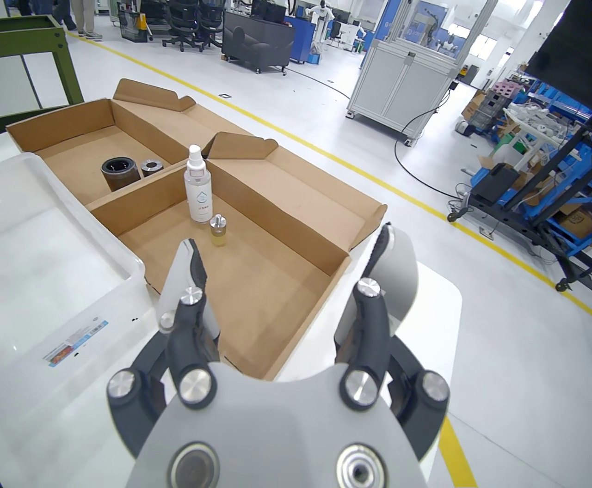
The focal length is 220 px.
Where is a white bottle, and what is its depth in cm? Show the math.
Pixel: (198, 178)
Endpoints: (185, 184), (210, 183)
Span in the image = sqrt((210 - 185)^2 + (184 - 183)^2) = 25 px
Real span: about 3.8 cm
Depth = focal length * real span / span in the image = 220 * 3.8 / 25 = 33.4 cm
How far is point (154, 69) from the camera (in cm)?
245.6
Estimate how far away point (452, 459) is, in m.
0.71
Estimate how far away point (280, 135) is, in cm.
200.4
